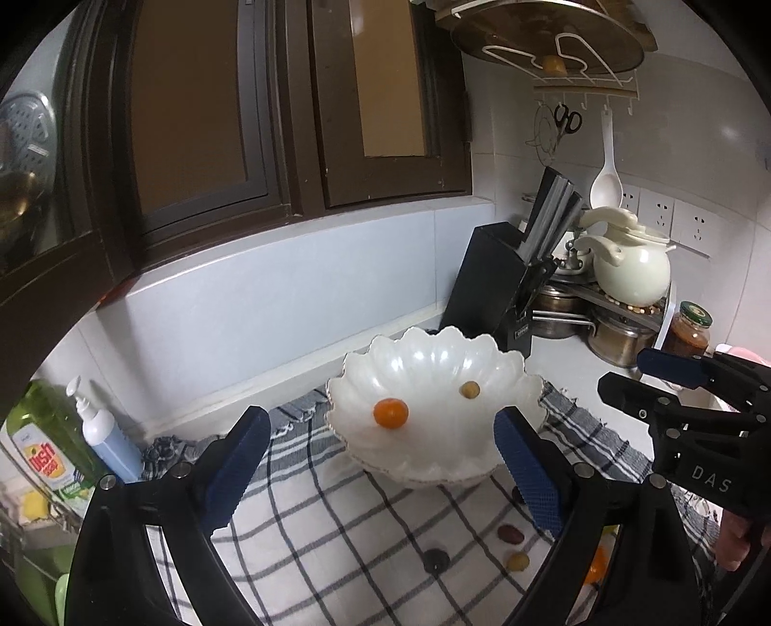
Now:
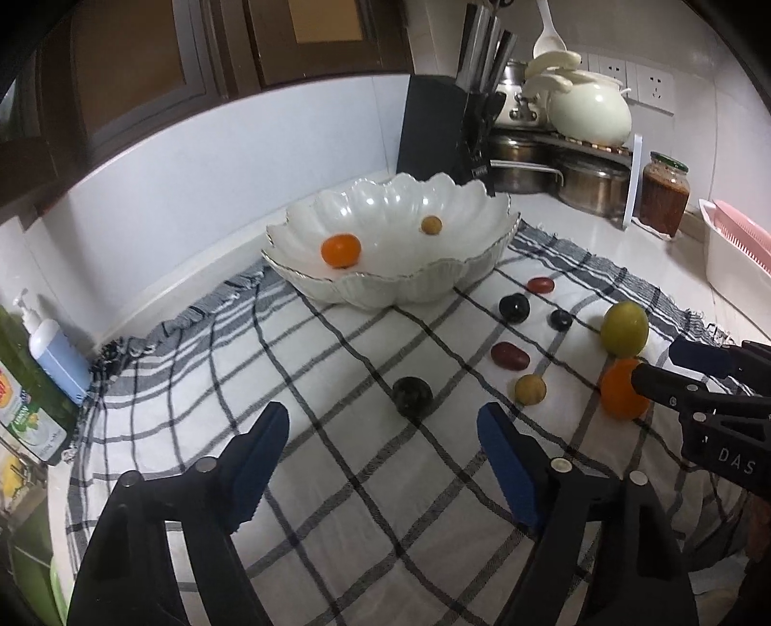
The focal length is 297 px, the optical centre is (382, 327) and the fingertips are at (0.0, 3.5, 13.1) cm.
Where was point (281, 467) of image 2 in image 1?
[335, 594]
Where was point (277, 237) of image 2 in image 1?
[335, 390]
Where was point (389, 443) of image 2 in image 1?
[415, 588]
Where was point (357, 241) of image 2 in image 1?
[406, 408]
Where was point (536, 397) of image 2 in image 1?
[520, 568]
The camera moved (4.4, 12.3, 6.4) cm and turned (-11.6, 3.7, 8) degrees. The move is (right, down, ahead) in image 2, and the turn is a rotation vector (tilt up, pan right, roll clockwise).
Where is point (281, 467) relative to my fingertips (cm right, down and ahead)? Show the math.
Same point in image 1: (335, 594)
Lens distortion: too large to triangulate
Depth by eye: about 18.3 cm
Right of the camera: about -7.1 cm
Down from the camera: about 9.8 cm
From the fingertips = (right, down, depth) - fingertips = (-7.1, 9.8, 18.3) - (0.0, 3.5, 13.1) = (-7.1, 6.3, 5.2) cm
Between the fingers? no
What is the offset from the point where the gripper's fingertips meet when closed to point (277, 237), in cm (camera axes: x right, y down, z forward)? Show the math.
Same point in image 1: (335, 390)
Lens distortion: too large to triangulate
Depth by eye: about 32.1 cm
Right of the camera: about -12.2 cm
Down from the camera: about -10.5 cm
From the fingertips = (right, down, depth) - fingertips = (-12.2, -10.5, 32.1) - (0.0, 3.5, 13.1) = (-12.2, -14.0, 19.0) cm
Between the fingers? no
